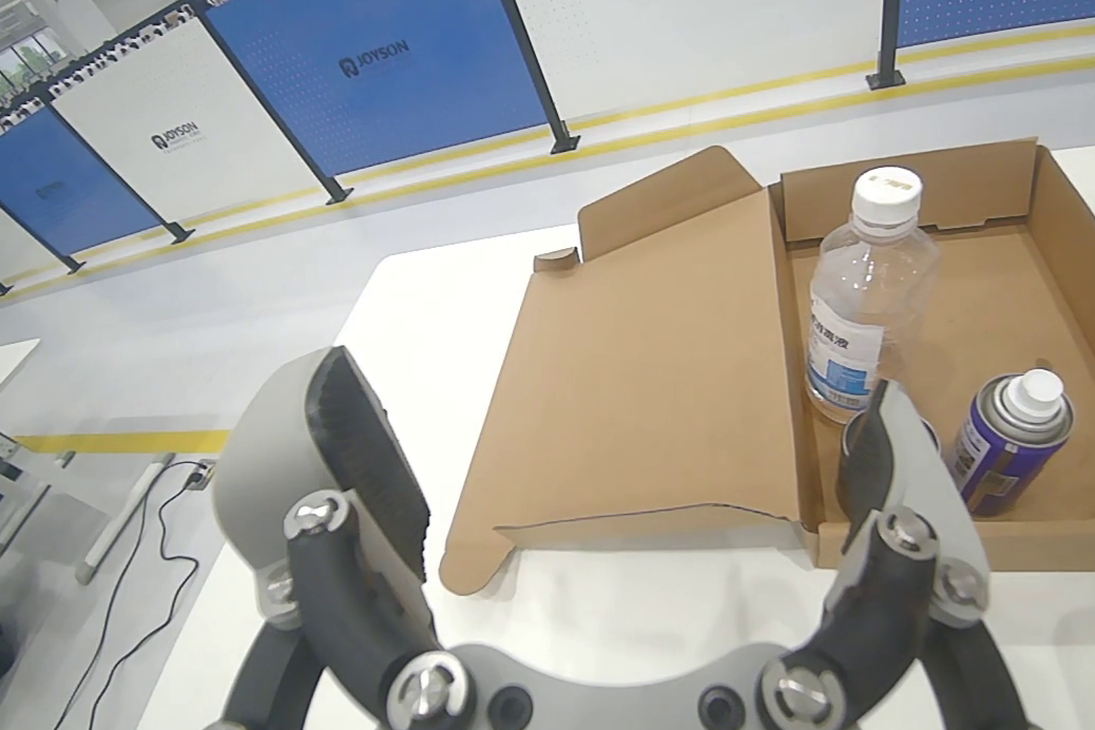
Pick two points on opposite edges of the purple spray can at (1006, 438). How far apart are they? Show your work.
True size ≈ 4.5 cm
Opposite edges: (969, 406), (1041, 468)
Size in pixels = √((1041 - 969)² + (468 - 406)²) = 95 px
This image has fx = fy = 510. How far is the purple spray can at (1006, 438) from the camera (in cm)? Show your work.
Distance = focal length · true size / size in pixels = 510 · 4.5 / 95 = 24.2 cm
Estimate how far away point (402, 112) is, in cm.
251.2
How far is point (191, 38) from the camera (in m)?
2.315
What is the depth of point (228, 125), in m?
2.700
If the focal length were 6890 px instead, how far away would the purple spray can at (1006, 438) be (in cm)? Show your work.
Distance = focal length · true size / size in pixels = 6890 · 4.5 / 95 = 326.4 cm
